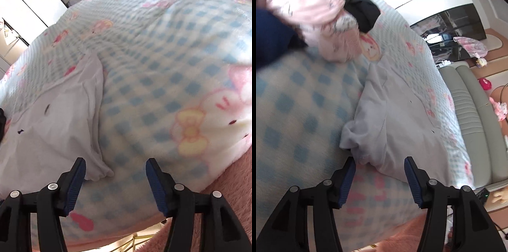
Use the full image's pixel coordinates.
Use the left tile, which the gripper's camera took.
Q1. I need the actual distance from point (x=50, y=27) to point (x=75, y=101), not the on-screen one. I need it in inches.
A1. Just about 42.5 inches.

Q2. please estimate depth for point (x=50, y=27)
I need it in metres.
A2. I'd say 0.762 metres.

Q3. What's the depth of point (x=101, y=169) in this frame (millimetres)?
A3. 151 millimetres from the camera.

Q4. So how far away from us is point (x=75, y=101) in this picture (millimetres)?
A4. Maybe 201 millimetres.

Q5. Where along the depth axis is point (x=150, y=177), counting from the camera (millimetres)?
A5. It's 105 millimetres away.

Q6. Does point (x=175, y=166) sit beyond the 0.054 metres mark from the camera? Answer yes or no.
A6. Yes.

